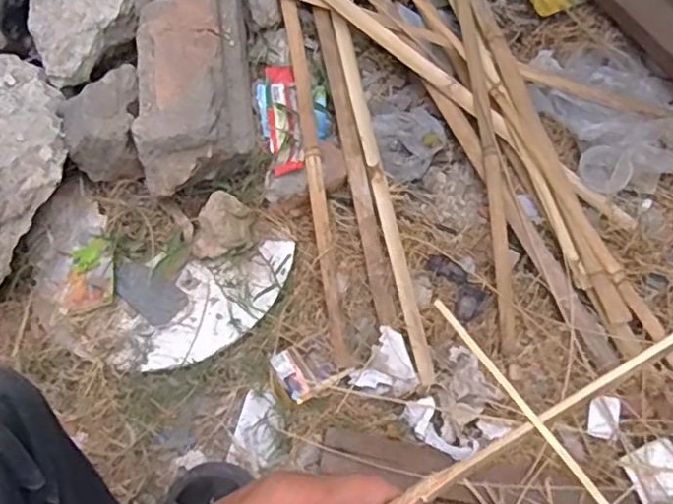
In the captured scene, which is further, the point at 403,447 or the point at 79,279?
the point at 79,279

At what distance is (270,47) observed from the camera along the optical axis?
966 millimetres

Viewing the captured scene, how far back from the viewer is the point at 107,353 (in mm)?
840

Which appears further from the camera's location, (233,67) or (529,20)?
(529,20)

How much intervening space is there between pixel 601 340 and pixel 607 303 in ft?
0.159

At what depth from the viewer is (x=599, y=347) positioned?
0.832 m

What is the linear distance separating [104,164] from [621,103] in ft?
2.502

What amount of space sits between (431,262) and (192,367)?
35.3cm

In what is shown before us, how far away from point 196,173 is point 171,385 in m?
0.282

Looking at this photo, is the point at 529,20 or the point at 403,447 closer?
the point at 403,447

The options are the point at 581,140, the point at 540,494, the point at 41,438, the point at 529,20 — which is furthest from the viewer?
the point at 529,20

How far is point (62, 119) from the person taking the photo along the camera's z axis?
86.1 centimetres

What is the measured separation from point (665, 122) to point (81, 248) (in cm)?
84.9

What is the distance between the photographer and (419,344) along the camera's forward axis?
33.32 inches

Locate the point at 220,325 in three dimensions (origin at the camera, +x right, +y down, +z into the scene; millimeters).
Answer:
(-157, 98, 859)

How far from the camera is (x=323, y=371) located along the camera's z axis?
2.720ft

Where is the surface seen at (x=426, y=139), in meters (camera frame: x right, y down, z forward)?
(0.132, -0.169, 0.939)

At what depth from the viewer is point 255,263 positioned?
890 millimetres

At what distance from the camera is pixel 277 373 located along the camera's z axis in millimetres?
826

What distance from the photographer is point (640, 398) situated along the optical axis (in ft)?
2.633

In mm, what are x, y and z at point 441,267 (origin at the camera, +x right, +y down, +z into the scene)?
(143, 20, 887)

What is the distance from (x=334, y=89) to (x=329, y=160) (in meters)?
0.126

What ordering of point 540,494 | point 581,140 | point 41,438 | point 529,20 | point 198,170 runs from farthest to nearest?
point 529,20, point 581,140, point 198,170, point 540,494, point 41,438
